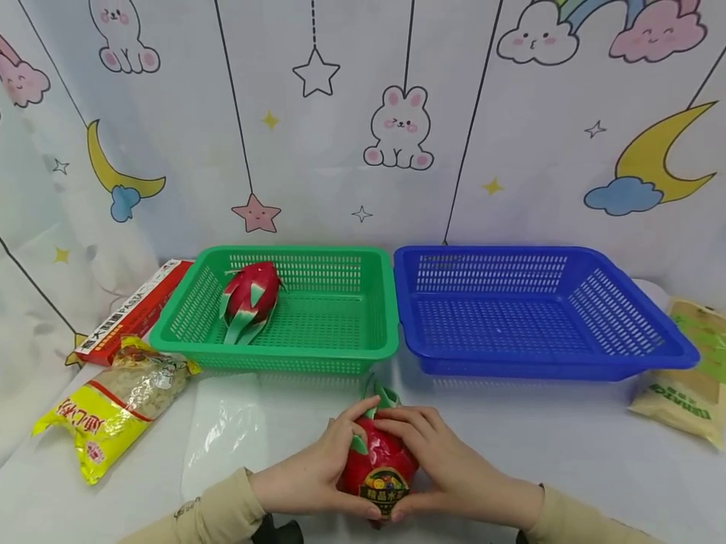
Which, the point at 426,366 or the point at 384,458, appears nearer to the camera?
the point at 384,458

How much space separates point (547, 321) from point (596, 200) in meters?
0.240

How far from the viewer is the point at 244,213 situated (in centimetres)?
69.6

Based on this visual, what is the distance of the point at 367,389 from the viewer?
50.8cm

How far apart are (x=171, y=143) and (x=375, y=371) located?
1.840 ft

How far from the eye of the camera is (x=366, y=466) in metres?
0.359

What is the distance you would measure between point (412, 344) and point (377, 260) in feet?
0.662

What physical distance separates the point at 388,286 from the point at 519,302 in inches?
10.72

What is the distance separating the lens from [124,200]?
0.637m

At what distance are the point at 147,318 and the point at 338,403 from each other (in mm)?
373

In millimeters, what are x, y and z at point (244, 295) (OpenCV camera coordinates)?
(-194, 43, 566)

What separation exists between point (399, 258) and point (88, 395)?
51.6cm

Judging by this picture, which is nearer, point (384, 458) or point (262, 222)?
point (384, 458)

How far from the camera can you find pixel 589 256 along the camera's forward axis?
657 millimetres

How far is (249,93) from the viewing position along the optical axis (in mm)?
538

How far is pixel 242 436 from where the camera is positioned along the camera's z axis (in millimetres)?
456

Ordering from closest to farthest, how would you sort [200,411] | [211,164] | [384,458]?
[384,458], [200,411], [211,164]

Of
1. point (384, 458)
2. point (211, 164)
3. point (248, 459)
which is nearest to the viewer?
point (384, 458)

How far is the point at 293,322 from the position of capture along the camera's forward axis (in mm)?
625

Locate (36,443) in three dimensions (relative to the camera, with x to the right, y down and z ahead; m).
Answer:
(-0.443, 0.261, 0.430)

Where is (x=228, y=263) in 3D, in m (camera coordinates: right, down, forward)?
(-0.257, -0.019, 0.652)

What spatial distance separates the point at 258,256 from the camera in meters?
0.666

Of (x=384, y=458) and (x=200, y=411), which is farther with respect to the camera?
(x=200, y=411)
